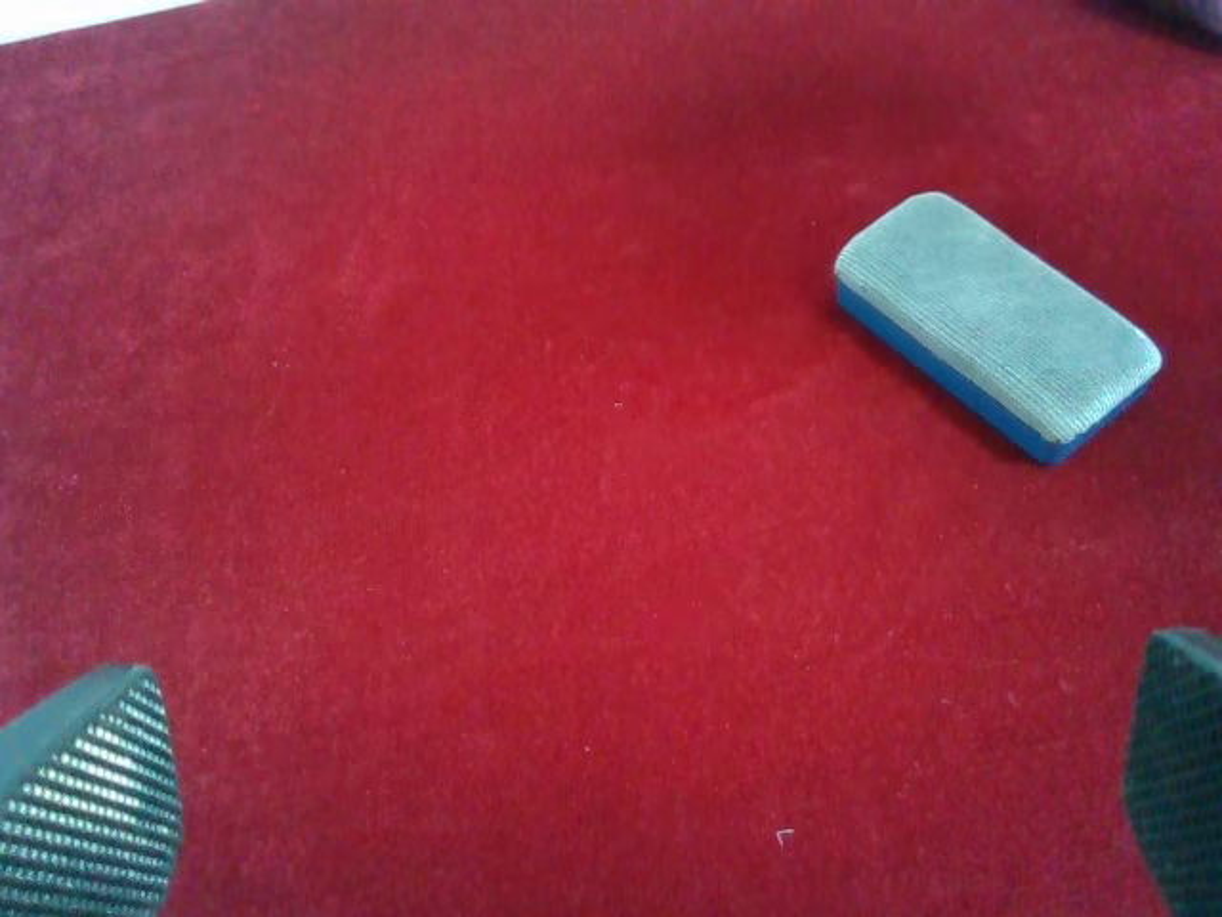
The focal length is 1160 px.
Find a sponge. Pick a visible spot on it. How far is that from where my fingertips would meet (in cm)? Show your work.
Where the fingertips would meet: pixel (652, 732), depth ≈ 12.0 cm
Sponge: pixel (1045, 362), depth ≈ 39.7 cm
Ahead = object depth − fingertip depth = 39.7 − 12.0 = 27.7 cm
Right of the fingertips ≈ 14.1 cm
Down from the fingertips ≈ -6.1 cm
Total distance = √(ahead² + right² + down²) = √(27.7² + 14.1² + (-6.1)²) = 31.7 cm
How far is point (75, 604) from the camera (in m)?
0.413
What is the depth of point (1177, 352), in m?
0.429
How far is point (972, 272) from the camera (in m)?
0.421
